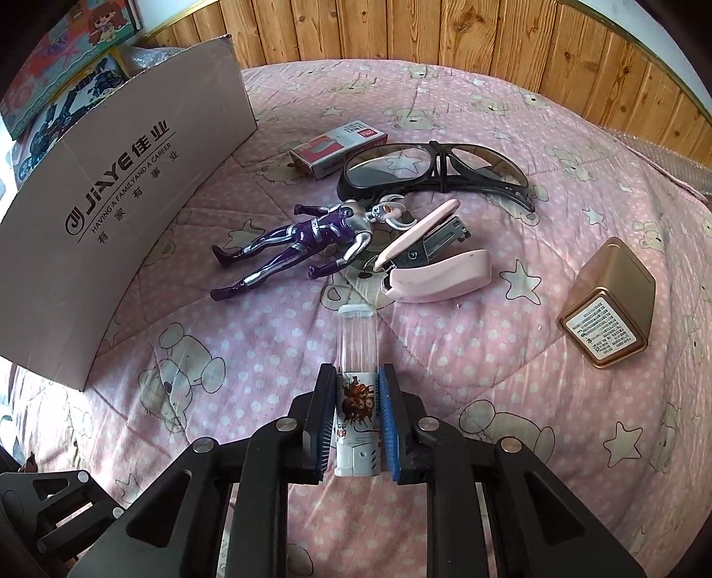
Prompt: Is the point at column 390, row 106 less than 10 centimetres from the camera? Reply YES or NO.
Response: NO.

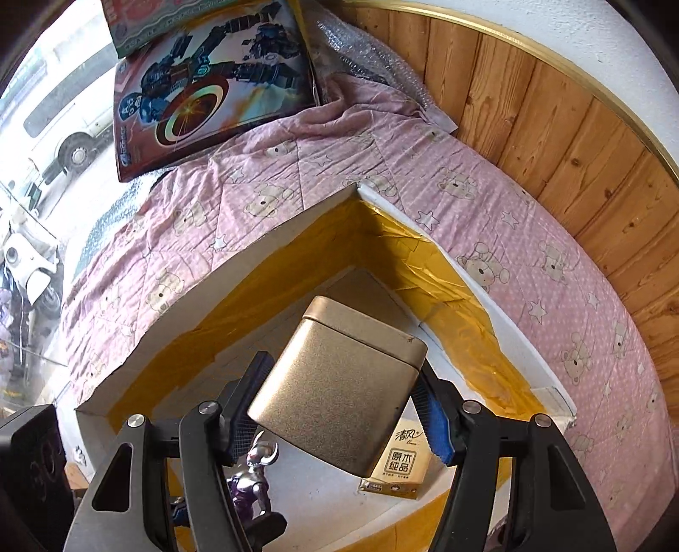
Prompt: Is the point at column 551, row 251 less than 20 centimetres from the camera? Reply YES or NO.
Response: NO.

